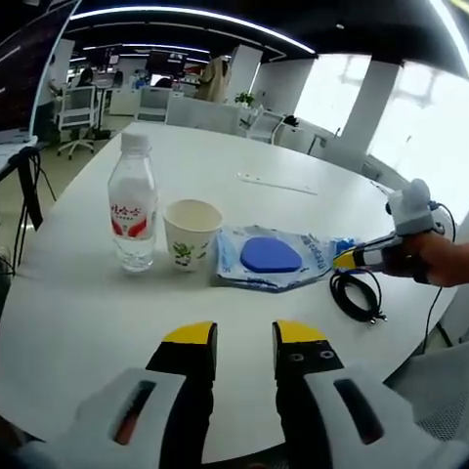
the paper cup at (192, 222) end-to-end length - 9.3 cm.
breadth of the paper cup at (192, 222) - 6.1 cm.
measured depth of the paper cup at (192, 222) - 27.7 cm.
